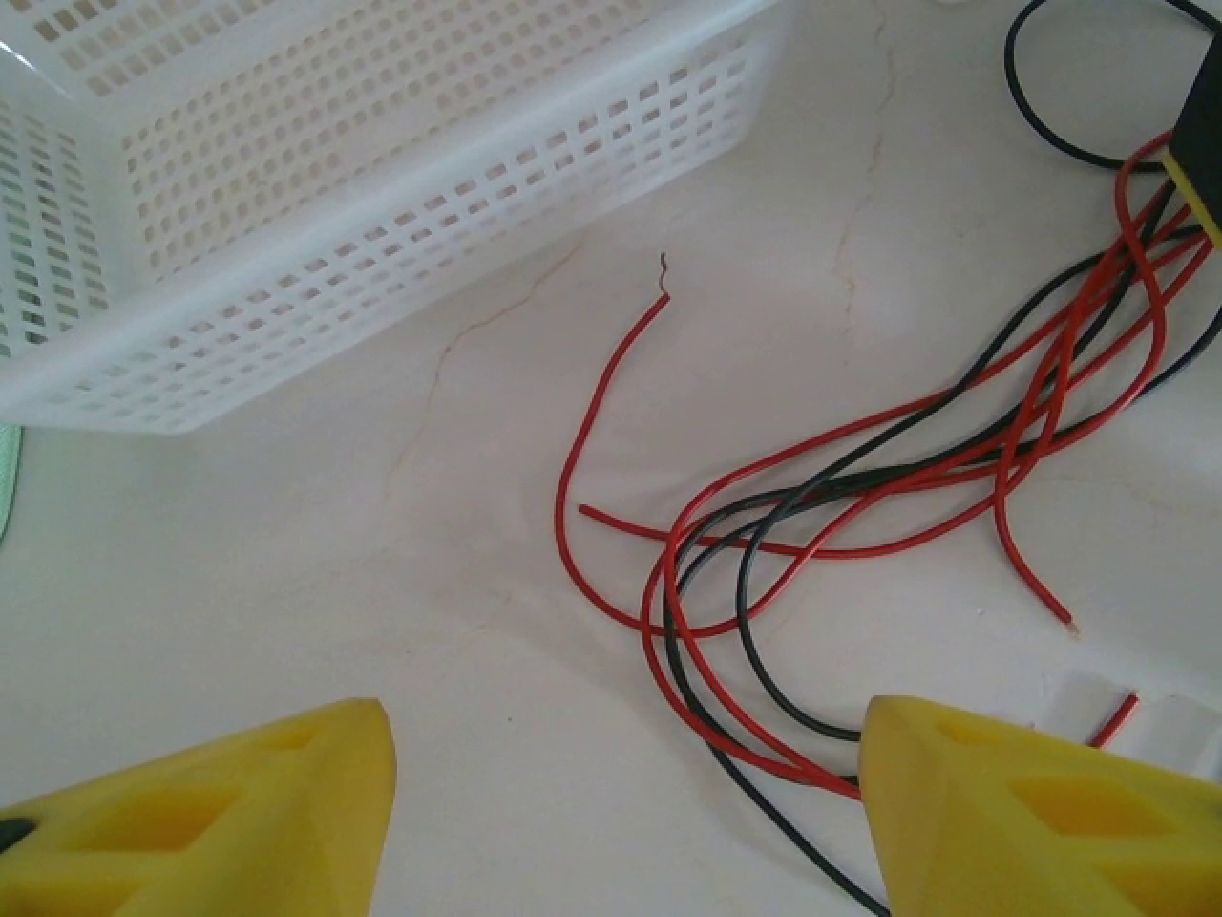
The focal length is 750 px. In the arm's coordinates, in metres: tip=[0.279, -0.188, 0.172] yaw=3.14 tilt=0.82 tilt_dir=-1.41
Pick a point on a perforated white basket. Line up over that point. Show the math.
Perforated white basket: at (243, 182)
Spot straight below the gripper: (710, 738)
Offset right in the image ≈ -0.199 m
Offset up in the image ≈ 0.244 m
Image right, in the arm's axes = (cos(yaw), sin(yaw)) = (cos(3.14), sin(3.14)) = (-1.000, 0.002)
Image up, in the arm's axes = (-sin(yaw), cos(yaw)) = (-0.002, -1.000)
Move = offset right * image right + offset up * image up = -0.199 * (-1.000, 0.002) + 0.244 * (-0.002, -1.000) = (0.199, -0.244) m
Goal = tip + move = (0.279, -0.188) + (0.199, -0.244) = (0.478, -0.432) m
Distance to move = sqrt(0.199^2 + (-0.244)^2) = 0.315 m
Lined up to begin with (within 0.02 m)? 0.315 >= 0.02, so no
